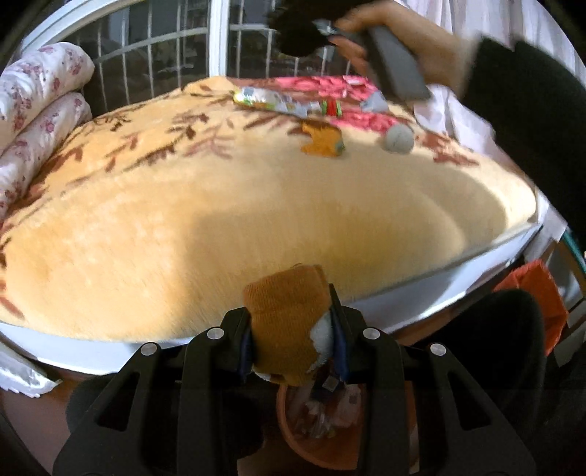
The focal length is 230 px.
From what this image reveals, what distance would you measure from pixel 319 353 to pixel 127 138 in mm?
413

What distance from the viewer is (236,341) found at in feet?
0.26

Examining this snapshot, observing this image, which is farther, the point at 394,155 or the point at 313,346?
the point at 394,155

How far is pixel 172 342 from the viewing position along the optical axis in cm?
12.8

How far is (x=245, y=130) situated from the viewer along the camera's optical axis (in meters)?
0.32

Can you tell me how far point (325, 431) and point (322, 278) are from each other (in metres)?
0.49

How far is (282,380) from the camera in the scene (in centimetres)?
9.0

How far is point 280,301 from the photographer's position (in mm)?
98

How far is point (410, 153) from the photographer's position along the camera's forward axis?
11.96 inches

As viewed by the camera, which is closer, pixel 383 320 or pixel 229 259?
pixel 229 259

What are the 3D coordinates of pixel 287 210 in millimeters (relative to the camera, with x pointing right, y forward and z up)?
(-5, 162, 20)

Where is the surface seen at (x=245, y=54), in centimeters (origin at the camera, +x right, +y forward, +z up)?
(-17.6, 59.1, 65.3)

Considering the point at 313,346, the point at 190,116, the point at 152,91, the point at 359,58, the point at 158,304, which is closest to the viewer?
the point at 313,346

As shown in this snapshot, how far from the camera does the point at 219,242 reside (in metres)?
0.14

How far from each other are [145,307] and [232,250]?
2.80 inches

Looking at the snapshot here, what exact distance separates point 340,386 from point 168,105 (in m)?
0.79

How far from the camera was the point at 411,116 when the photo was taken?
21.41 inches

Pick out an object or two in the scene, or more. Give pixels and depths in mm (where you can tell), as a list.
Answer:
- wrapper (271, 101): 362 mm
- blanket (183, 205): 157 mm
- bin (314, 443)
- orange sock (288, 322): 92 mm
